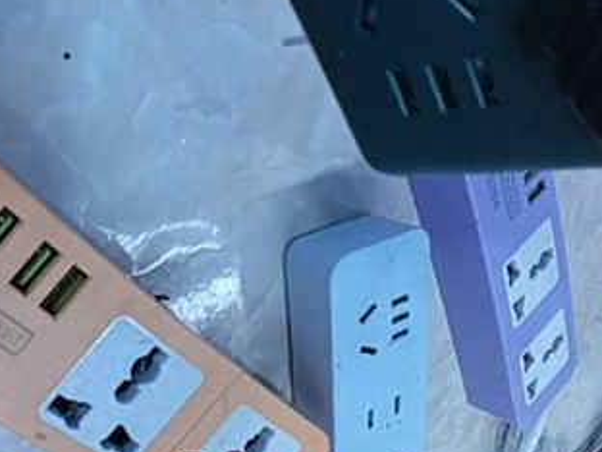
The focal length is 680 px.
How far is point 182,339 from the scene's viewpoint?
172 millimetres

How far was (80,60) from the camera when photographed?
0.558 ft

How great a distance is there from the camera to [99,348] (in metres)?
0.159

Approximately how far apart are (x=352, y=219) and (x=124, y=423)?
0.360ft

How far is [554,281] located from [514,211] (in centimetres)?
5.2

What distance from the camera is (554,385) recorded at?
12.04 inches

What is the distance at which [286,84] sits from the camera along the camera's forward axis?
0.694ft

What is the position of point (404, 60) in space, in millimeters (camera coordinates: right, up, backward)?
(15, 23, -93)

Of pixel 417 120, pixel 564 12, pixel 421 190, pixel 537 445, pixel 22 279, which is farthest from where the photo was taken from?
pixel 537 445

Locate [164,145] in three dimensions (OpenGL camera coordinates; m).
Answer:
(-0.039, 0.023, -0.191)

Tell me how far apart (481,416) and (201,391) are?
0.645ft

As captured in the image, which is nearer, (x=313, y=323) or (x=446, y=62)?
(x=446, y=62)

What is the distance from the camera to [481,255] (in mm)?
245

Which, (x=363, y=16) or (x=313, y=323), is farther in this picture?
(x=313, y=323)

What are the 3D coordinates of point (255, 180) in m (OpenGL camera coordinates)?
(-0.014, 0.014, -0.213)

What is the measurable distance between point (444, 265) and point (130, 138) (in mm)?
138

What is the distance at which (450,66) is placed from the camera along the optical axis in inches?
3.59

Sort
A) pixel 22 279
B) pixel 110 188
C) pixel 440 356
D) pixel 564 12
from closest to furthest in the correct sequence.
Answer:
pixel 564 12, pixel 22 279, pixel 110 188, pixel 440 356

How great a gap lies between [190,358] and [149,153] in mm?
59

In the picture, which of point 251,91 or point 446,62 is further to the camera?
point 251,91

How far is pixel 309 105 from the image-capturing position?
219mm

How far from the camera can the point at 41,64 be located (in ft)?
0.538

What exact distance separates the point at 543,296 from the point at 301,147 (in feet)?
0.425
